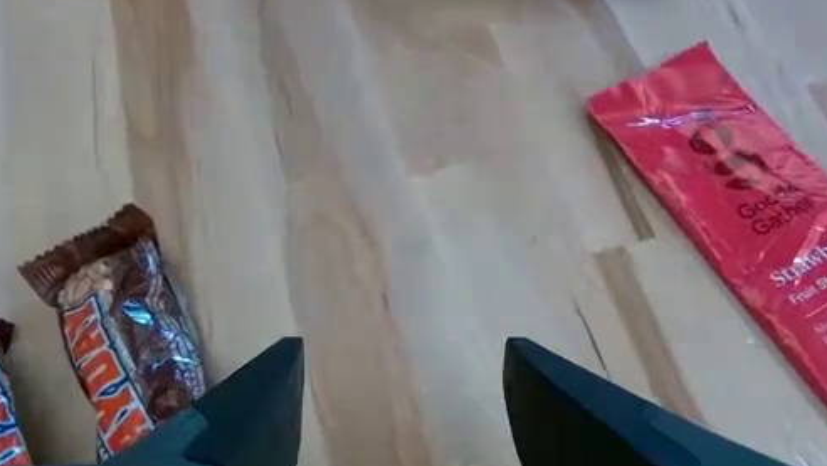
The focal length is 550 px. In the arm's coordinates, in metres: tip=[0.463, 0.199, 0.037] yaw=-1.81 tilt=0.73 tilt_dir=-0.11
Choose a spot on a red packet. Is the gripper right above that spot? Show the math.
Red packet: at (799, 251)
Spot straight below the gripper: (421, 395)
Error right in the image ≈ 0.110 m
Error up in the image ≈ 0.039 m
Image right, in the arm's axes = (cos(yaw), sin(yaw)) = (cos(-1.81), sin(-1.81)) = (-0.237, -0.972)
Image up, in the arm's axes = (-sin(yaw), cos(yaw)) = (0.972, -0.237)
Move = error right × image right + error up × image up = 0.110 × (-0.237, -0.972) + 0.039 × (0.972, -0.237) = (0.012, -0.116) m
Target = tip + move = (0.463, 0.199) + (0.012, -0.116) = (0.475, 0.083) m
Length of the move = √(0.012² + (-0.116)²) = 0.117 m
Lined up (within 0.02 m)? 0.117 ≥ 0.02, so no
